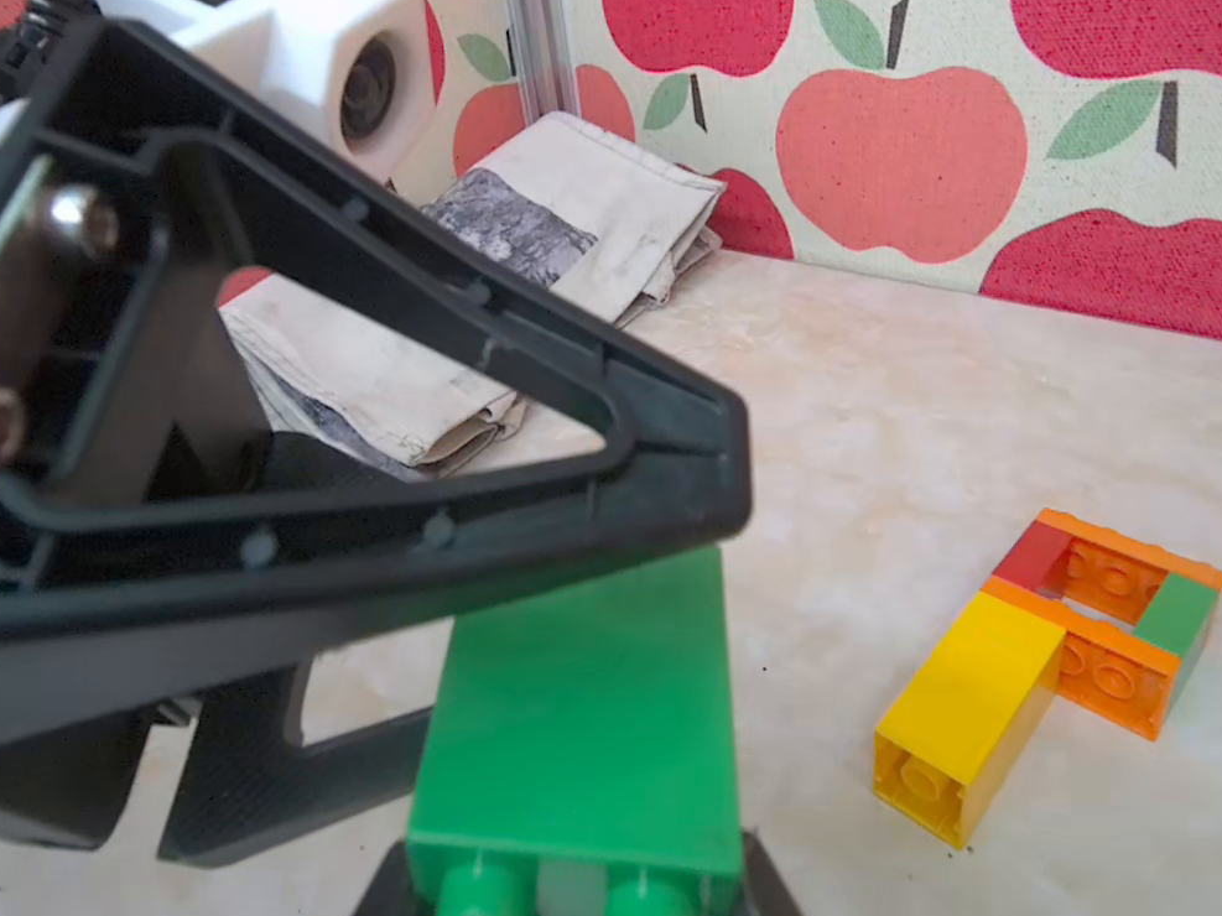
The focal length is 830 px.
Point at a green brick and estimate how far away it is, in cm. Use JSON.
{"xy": [535, 854], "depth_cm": 7.9}
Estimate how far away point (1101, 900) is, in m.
0.257
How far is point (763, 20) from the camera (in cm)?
62.2
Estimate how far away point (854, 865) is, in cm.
27.8
